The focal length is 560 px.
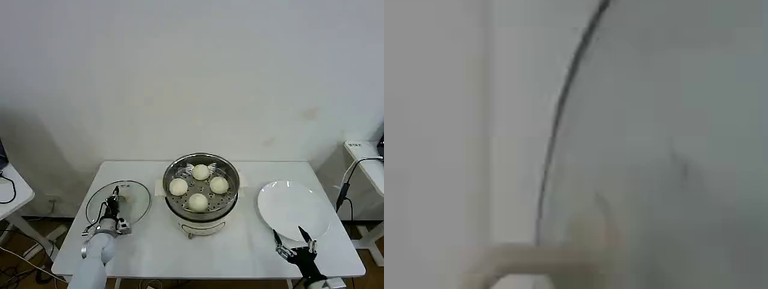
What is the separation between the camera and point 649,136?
223mm

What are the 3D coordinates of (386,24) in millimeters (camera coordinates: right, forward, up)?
(-142, 416, 91)

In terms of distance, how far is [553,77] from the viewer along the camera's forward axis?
1.047 feet

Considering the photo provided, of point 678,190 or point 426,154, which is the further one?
point 426,154

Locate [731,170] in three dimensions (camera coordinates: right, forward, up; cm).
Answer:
(4.3, 17.9, -0.8)

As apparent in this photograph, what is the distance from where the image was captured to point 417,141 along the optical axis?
17.26 inches

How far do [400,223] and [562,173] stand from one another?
7.91 inches

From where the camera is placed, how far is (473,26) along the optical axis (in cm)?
44.0

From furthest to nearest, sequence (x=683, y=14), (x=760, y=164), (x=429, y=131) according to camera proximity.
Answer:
1. (x=429, y=131)
2. (x=683, y=14)
3. (x=760, y=164)

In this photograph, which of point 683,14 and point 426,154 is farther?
point 426,154

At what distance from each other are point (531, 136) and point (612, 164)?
0.118 m

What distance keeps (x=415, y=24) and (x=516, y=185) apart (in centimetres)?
14.6

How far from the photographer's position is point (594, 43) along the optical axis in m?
0.263

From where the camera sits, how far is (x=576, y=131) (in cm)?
28.6

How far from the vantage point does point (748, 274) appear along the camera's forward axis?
0.173 meters

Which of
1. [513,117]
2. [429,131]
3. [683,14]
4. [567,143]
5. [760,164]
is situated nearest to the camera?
[760,164]

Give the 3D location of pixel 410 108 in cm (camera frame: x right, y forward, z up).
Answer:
(-12.9, 43.3, 2.9)

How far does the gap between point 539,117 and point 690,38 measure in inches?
6.15

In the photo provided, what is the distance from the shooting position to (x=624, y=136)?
0.241 meters

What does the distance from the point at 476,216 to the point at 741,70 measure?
1.075ft

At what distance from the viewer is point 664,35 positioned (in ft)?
0.692

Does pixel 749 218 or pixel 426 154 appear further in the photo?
pixel 426 154

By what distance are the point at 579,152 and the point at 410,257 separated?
236mm
